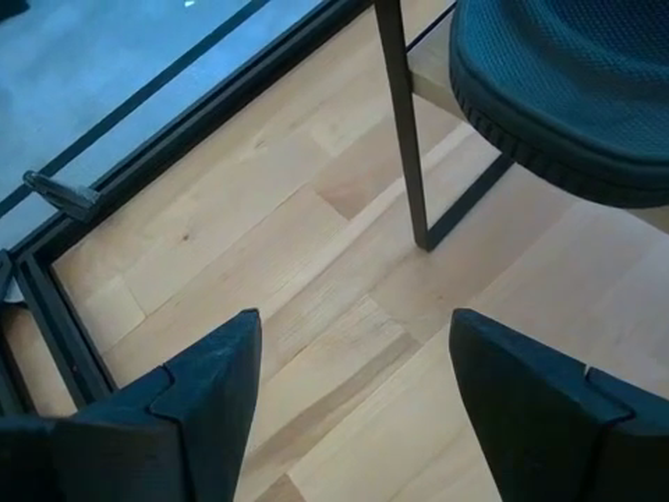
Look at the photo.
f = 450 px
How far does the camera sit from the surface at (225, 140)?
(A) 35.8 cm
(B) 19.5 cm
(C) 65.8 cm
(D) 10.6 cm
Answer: A
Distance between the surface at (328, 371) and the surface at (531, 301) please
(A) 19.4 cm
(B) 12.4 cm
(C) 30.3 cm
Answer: B
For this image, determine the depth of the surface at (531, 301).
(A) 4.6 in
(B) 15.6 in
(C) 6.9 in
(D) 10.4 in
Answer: D
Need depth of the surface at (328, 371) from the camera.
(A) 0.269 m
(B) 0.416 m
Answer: A
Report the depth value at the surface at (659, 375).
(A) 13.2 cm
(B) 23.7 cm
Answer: B
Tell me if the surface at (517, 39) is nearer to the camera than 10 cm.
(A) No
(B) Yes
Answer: A
